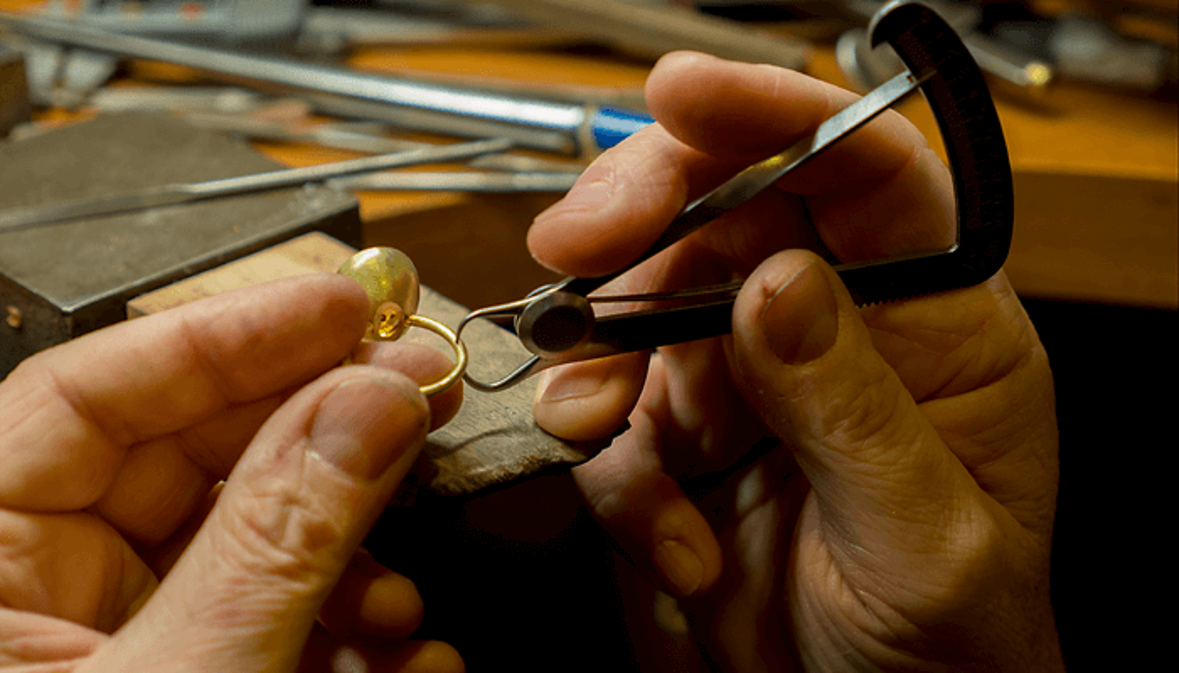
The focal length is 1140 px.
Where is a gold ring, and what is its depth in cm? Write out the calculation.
Pixel: (453, 345)
Endpoints: (432, 318), (448, 389)
Apparent size = sqrt((448 - 432)^2 + (389 - 318)^2) = 73 px
True size: about 1.5 cm
Distance = focal length * true size / apparent size = 1140 * 1.5 / 73 = 23.4 cm
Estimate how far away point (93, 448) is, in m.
0.226
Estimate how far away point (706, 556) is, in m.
0.291
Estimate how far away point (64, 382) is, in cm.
22.3
